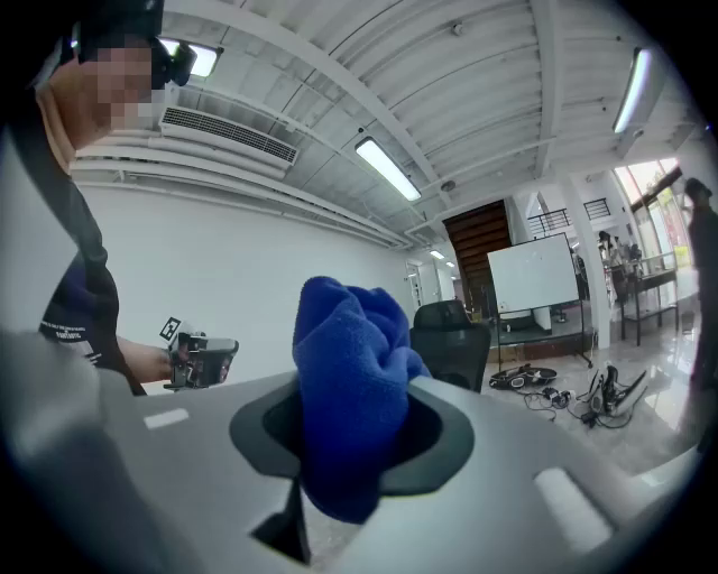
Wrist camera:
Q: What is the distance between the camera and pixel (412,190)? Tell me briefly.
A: Close to 6.3 ft.
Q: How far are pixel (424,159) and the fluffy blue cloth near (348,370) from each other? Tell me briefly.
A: Best guess: 7.5 ft.
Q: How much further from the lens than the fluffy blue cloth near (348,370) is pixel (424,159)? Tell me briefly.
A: The gap is 5.1 ft.
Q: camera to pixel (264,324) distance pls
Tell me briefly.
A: Close to 5.7 ft.
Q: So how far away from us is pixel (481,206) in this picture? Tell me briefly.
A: 8.8 ft, roughly.
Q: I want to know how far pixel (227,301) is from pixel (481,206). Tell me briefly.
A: Best guess: 14.0 ft.
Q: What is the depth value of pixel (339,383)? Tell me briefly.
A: Its depth is about 0.2 ft.
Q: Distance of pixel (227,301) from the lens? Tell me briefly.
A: Maybe 5.0 ft.
